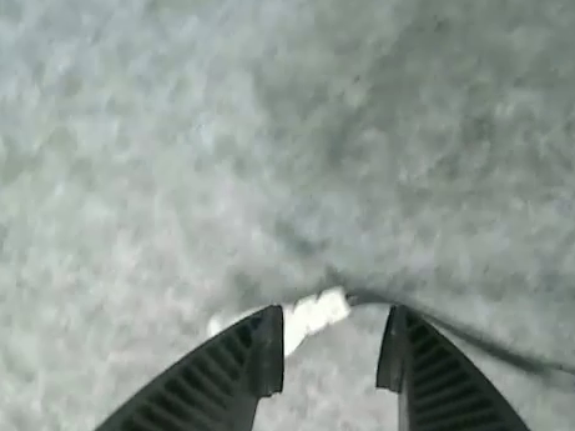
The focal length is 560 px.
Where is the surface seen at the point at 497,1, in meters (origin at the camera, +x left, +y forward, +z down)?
(-0.051, 0.135, -0.052)

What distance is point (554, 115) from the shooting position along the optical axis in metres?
0.136

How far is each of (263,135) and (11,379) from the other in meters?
0.134

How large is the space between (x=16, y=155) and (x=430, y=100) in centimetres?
13.5

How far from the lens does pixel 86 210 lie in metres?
0.187

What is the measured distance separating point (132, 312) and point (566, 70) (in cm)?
14.6

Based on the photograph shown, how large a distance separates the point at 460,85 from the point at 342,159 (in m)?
0.036

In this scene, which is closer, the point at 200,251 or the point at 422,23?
the point at 422,23

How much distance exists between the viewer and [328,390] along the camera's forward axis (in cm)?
17.0

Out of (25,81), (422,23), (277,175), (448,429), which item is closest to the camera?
(448,429)

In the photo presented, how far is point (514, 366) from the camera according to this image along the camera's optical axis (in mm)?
150

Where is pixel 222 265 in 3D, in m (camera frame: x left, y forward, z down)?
(0.020, 0.174, 0.015)

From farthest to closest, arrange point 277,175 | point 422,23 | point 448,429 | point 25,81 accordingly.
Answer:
point 25,81 → point 277,175 → point 422,23 → point 448,429

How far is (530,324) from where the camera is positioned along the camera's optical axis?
0.147 metres

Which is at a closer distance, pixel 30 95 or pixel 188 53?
pixel 188 53

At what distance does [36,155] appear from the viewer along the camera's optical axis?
18.9 centimetres

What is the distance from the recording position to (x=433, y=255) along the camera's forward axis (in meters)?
0.152

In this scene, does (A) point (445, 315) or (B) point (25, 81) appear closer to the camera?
(A) point (445, 315)

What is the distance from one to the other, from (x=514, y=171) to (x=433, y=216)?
2.4cm

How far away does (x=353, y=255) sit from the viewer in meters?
0.160

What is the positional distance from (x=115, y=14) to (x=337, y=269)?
9.9 centimetres

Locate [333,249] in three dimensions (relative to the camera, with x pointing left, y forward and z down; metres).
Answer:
(-0.013, 0.161, 0.010)

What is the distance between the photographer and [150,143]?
175mm
